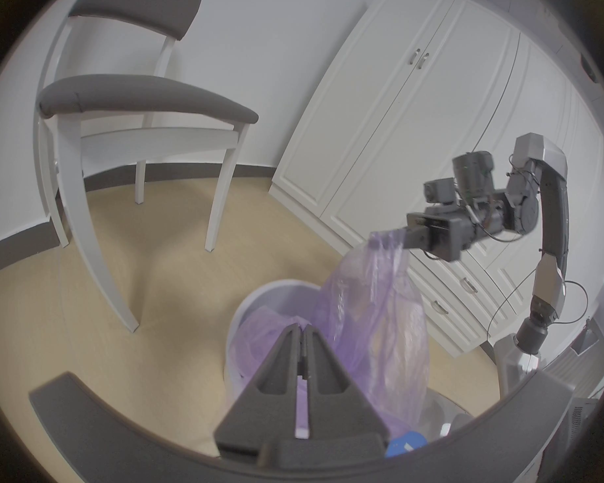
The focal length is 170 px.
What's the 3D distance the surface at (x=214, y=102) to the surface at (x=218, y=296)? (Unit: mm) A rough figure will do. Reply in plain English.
I'd say 445 millimetres.
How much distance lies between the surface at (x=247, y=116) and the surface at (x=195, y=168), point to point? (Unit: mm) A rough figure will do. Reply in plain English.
They're about 691 millimetres apart.
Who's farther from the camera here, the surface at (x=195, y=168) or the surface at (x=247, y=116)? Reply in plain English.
The surface at (x=195, y=168).
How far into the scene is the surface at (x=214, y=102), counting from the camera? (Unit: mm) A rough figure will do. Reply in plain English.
Close to 176 millimetres.
